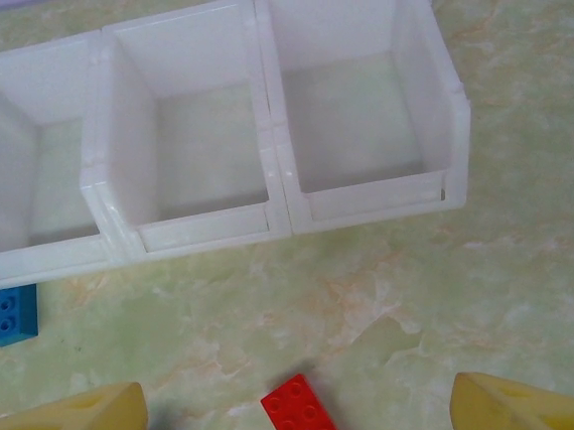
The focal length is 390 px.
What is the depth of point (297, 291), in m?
0.293
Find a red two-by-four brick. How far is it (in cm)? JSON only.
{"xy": [309, 424], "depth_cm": 24.3}
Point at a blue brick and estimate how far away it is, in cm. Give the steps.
Position in the image: (8, 315)
Endpoints: (9, 288), (9, 344)
Size in pixels = 344 - 288 = 56 px
Real size ~ 4.3 cm
Depth = focal length * real size / size in pixels = 390 * 4.3 / 56 = 29.9 cm
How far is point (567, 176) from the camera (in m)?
0.293
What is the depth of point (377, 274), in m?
0.288
